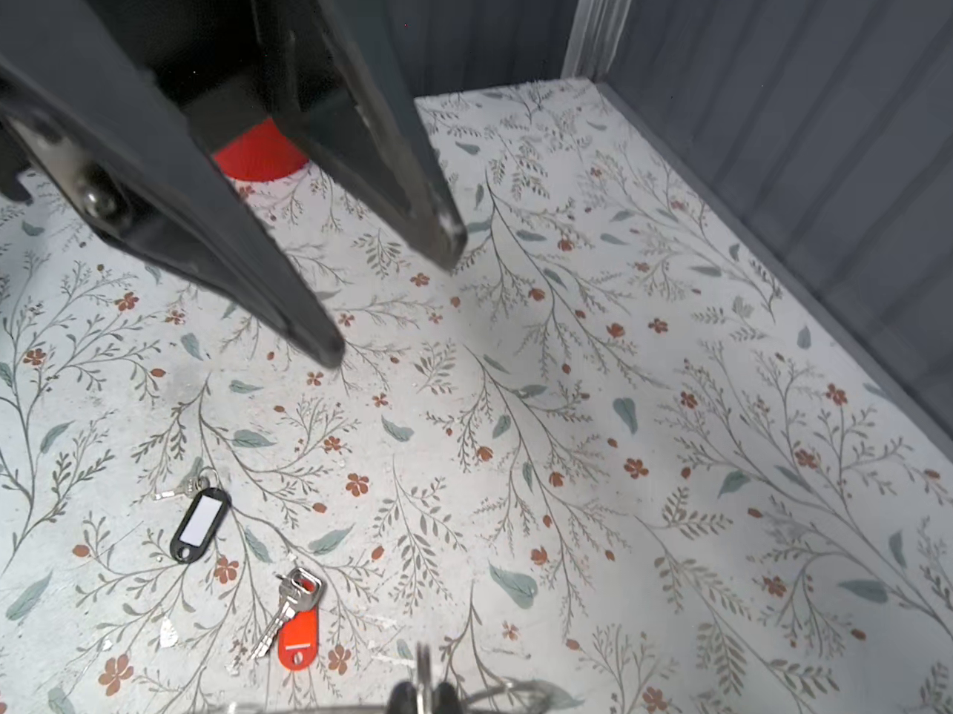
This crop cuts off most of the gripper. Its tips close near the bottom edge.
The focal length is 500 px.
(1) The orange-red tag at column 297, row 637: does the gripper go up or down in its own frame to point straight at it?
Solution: down
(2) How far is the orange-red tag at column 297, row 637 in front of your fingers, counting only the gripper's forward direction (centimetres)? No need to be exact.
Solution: 15 cm
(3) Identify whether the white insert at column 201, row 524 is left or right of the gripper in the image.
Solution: left
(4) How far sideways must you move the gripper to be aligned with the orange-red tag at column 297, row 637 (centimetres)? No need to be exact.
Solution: 7 cm left
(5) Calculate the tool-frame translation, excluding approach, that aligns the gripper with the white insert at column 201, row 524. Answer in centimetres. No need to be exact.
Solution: 14 cm left, 11 cm down
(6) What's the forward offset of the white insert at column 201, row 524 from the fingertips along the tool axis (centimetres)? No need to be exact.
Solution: 20 cm
